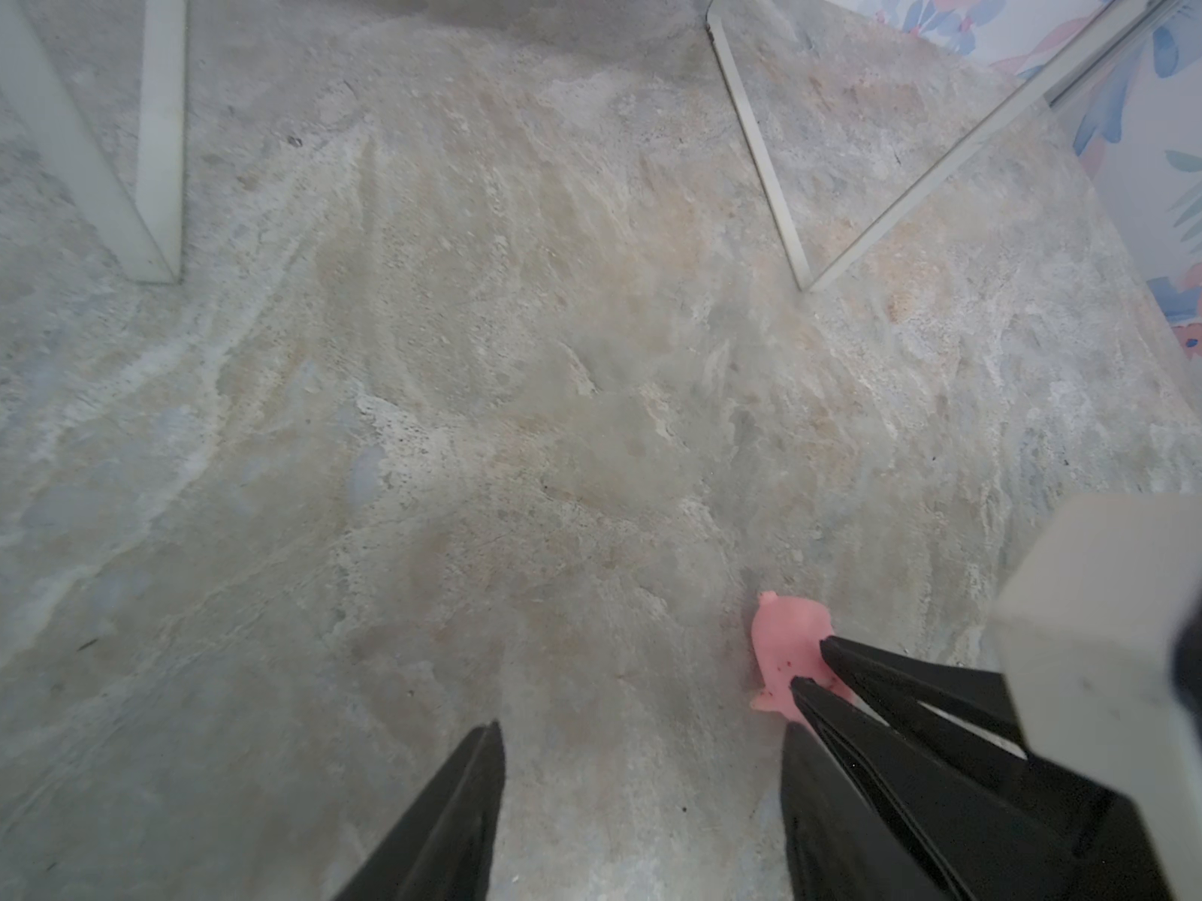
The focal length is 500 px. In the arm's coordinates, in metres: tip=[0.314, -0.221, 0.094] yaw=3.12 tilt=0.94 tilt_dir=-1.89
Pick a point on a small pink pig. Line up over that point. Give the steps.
Small pink pig: pixel (793, 621)
Spot straight below the gripper: (548, 724)
Error right in the image ~ 0.089 m
Error up in the image ~ 0.032 m
Image right, in the arm's axes = (cos(yaw), sin(yaw)) = (cos(3.12), sin(3.12)) = (-1.000, 0.022)
Image up, in the arm's axes = (-sin(yaw), cos(yaw)) = (-0.022, -1.000)
Move = error right * image right + error up * image up = 0.089 * (-1.000, 0.022) + 0.032 * (-0.022, -1.000) = (-0.090, -0.030) m
New position = tip + move = (0.314, -0.221) + (-0.090, -0.030) = (0.224, -0.251) m
Distance to move = sqrt((-0.090)**2 + (-0.030)**2) = 0.095 m
Lined up already (within 0.02 m)? 0.095 >= 0.02, so no
